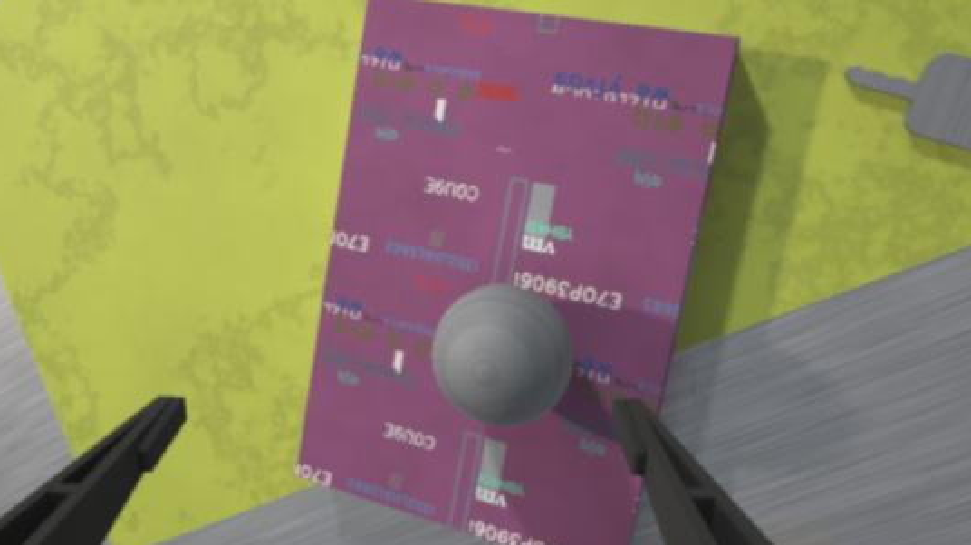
To line the gripper up with the key at [951, 98], it needs to move 15.4 centimetres to the right.
Aligning the TCP with the book at [529, 201] requires a shift to the right.
The approach depth from the fingertips to the book at [529, 201] is about 11.5 centimetres.
From the fingertips, the distance to the ball at [502, 355] comes to 7.5 centimetres.
The gap from the gripper tips to point [745, 390] is around 15.3 centimetres.
